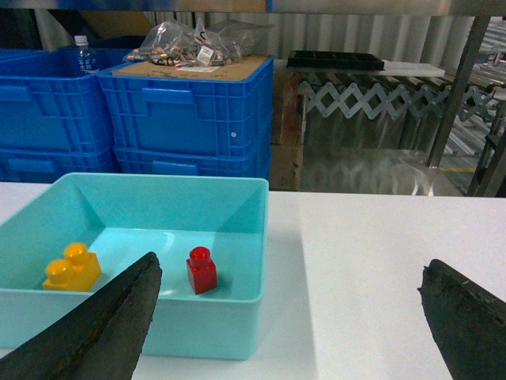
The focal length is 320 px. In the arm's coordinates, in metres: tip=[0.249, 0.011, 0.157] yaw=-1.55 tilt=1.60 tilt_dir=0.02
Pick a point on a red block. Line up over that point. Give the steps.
Red block: pixel (202, 270)
Spot straight below the gripper: below the image
Gap right in the image ~ -0.079 m
Gap up in the image ~ 0.223 m
Image right, in the arm's axes = (cos(yaw), sin(yaw)) = (cos(-1.55), sin(-1.55)) = (0.021, -1.000)
Image up, in the arm's axes = (-sin(yaw), cos(yaw)) = (1.000, 0.021)
Move = gap right * image right + gap up * image up = -0.079 * (0.021, -1.000) + 0.223 * (1.000, 0.021) = (0.221, 0.084) m
Target = tip + move = (0.249, 0.011) + (0.221, 0.084) = (0.470, 0.095) m
Length of the move = sqrt(0.221**2 + 0.084**2) = 0.236 m
Already lined up (within 0.02 m)? 0.236 >= 0.02, so no
